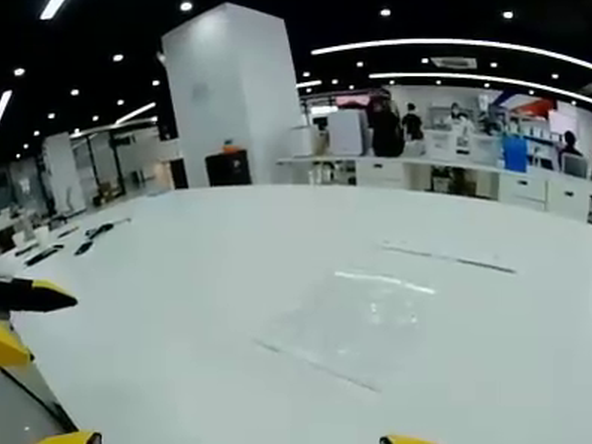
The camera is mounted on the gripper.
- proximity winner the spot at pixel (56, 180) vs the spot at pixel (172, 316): spot at pixel (172, 316)
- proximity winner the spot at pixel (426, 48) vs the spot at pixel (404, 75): spot at pixel (426, 48)
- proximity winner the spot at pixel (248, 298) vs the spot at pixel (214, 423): spot at pixel (214, 423)
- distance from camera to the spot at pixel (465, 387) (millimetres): 252
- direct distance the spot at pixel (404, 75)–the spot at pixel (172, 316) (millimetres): 7171
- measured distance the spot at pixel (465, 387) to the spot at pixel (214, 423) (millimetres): 250
